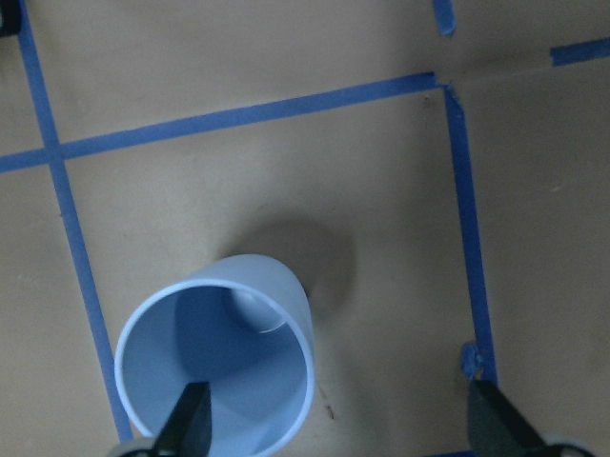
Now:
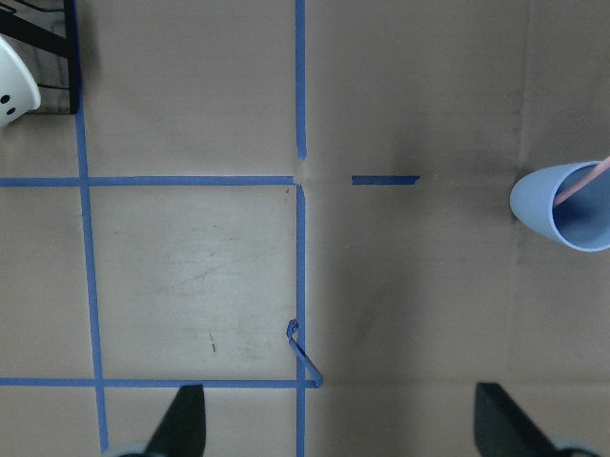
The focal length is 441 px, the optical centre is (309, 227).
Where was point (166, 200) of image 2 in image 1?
[204, 161]
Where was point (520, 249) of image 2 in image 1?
out of view
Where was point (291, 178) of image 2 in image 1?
[430, 76]
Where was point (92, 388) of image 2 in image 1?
out of view
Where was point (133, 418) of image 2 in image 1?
out of view
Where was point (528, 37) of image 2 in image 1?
out of view
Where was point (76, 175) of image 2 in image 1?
[39, 145]
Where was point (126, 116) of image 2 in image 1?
[107, 17]
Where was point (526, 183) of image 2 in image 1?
out of view
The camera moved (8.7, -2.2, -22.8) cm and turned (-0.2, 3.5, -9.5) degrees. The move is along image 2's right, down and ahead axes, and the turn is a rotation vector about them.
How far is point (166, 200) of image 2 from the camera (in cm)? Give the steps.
Same point in image 1: (204, 161)
Lens distortion: small
Without the rotation = (204, 161) rotated by (0.2, -3.5, 9.5) degrees = (188, 139)
Parallax in y = 139 - 200 = -61 px
Pixels from centre = 139 - 227 = -88 px
Depth = (focal length * move down - pixels from centre * move ahead) / parallax = (441 * (-2.2) - (-88) * (-22.8)) / (-61) = (-970.2 - 2006.4) / (-61) = -2976.6 / (-61) = 48.8 cm
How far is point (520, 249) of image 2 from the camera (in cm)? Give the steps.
Same point in image 1: out of view, so can't triangulate
Depth: about 48.9 cm
